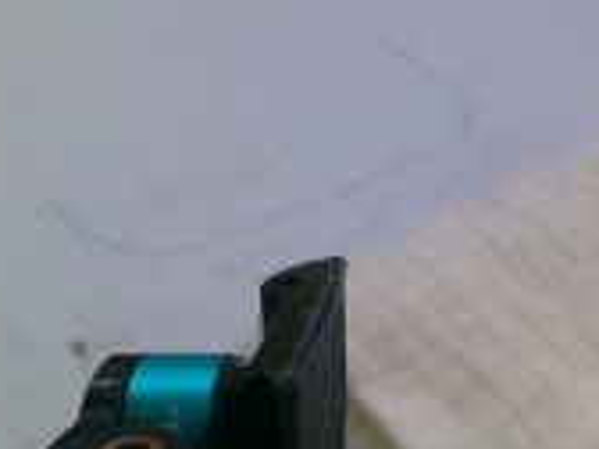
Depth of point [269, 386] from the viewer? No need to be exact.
The picture puts point [269, 386] at a depth of 72 mm.
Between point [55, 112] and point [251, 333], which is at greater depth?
Depth comparison of point [55, 112] and point [251, 333]: the farther is point [55, 112].
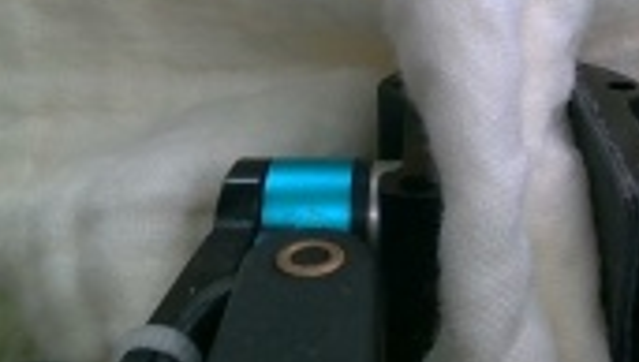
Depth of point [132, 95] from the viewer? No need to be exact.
The picture puts point [132, 95] at a depth of 126 mm.
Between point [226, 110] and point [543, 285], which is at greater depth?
Depth comparison of point [226, 110] and point [543, 285]: the farther is point [226, 110].
